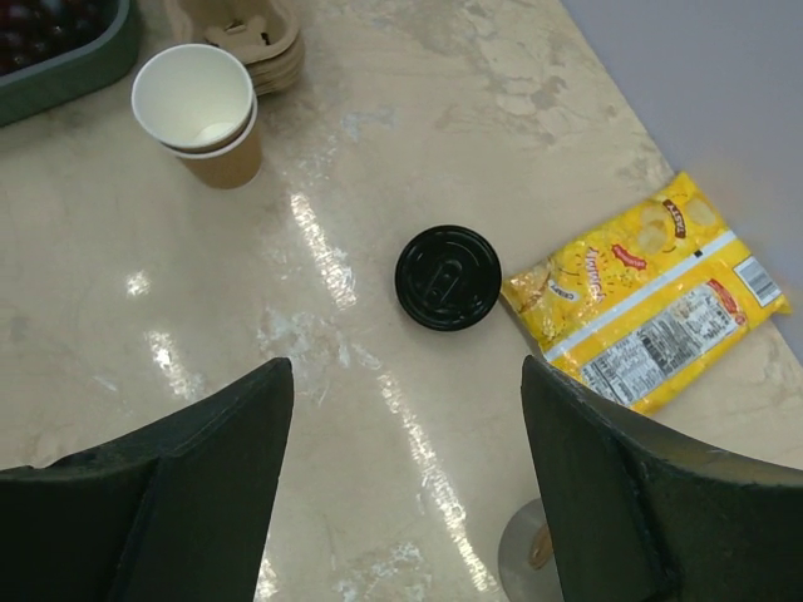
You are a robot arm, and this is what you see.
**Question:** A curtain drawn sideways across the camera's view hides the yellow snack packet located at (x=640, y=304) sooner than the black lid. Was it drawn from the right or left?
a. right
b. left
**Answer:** a

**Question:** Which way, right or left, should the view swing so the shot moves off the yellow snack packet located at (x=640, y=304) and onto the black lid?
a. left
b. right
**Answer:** a

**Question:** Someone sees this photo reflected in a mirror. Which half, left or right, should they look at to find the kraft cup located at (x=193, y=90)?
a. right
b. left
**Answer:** a

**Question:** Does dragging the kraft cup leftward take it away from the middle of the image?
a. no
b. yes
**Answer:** b

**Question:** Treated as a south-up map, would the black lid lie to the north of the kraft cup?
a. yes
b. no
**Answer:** a

